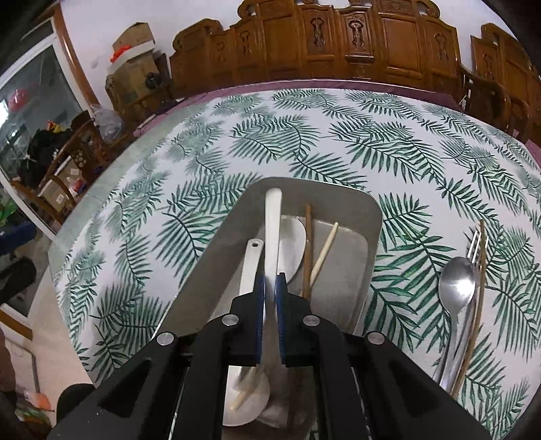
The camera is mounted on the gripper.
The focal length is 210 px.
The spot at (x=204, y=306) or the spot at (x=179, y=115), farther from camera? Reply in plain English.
That would be the spot at (x=179, y=115).
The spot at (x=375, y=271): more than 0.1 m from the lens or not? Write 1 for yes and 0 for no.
1
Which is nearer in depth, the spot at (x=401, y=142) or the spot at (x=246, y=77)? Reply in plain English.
That's the spot at (x=401, y=142).
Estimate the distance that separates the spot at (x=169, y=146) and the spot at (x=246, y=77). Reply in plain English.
I get 1.039 m.
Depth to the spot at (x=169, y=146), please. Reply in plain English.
Estimated at 0.466 m.
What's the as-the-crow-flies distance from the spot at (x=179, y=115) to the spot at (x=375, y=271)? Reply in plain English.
It's about 0.797 m.
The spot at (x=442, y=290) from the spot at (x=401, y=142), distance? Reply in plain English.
roughly 0.243 m
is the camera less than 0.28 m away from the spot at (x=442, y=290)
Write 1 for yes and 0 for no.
1
